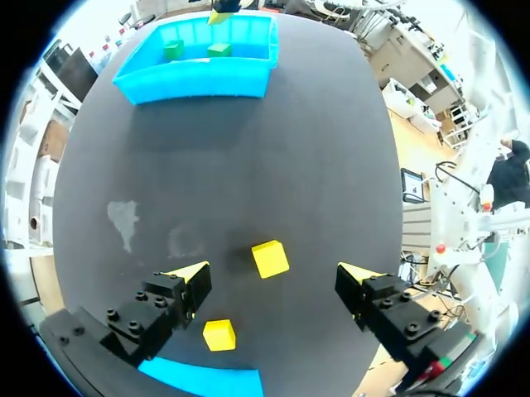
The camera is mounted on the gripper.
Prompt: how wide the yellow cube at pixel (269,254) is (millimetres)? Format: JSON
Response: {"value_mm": 30}

